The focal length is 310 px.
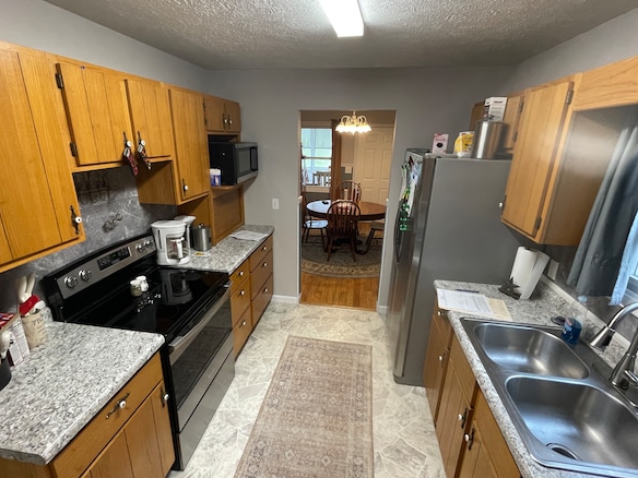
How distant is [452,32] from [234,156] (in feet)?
5.64

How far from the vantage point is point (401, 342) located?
2319mm

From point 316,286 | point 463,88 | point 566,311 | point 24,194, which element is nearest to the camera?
point 24,194

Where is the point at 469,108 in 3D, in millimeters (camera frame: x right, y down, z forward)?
(1295, -1131, 2706)

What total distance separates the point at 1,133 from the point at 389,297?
9.44 ft

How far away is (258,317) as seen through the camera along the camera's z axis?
302 centimetres

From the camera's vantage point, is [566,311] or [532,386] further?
[566,311]

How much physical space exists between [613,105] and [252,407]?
2.45m

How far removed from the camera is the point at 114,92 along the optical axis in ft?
4.79

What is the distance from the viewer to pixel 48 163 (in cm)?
115

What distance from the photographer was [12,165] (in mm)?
1020

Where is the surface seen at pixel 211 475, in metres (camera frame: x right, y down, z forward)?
(-0.60, 1.31, 1.70)

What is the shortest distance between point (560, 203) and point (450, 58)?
156cm

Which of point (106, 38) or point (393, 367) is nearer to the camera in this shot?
point (106, 38)

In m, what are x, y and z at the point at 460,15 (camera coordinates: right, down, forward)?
(0.71, -1.12, 1.56)

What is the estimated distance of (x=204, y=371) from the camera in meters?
1.84

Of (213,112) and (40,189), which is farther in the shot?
(213,112)

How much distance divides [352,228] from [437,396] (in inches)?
116

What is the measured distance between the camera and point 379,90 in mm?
2792

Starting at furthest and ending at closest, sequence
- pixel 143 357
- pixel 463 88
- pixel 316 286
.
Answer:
pixel 316 286
pixel 463 88
pixel 143 357

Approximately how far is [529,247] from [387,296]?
5.29 ft

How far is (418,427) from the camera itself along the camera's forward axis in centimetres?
207

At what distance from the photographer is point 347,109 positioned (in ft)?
9.65
